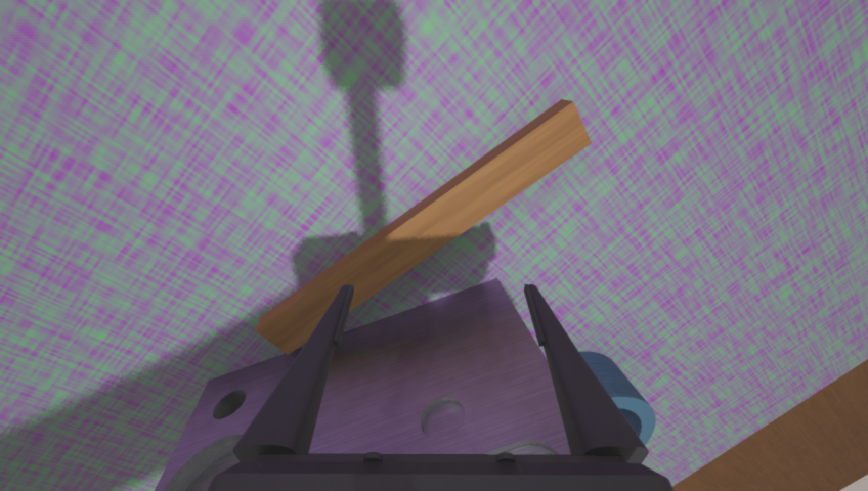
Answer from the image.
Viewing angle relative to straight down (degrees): 28
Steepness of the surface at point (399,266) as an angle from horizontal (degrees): 0
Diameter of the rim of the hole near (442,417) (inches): 1
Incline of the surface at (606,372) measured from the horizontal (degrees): 90
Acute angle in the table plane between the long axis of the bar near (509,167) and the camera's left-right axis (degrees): 35
